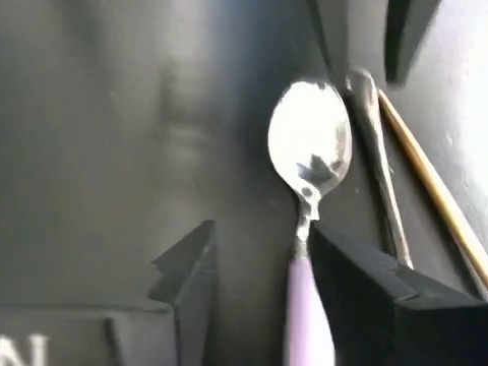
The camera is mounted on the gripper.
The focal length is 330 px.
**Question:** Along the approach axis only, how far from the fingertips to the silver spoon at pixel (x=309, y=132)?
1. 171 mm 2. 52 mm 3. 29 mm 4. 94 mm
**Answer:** 2. 52 mm

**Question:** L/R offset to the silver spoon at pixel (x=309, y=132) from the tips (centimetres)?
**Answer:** Right: 2.0 cm.

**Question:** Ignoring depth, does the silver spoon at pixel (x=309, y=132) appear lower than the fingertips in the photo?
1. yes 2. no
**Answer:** 2. no

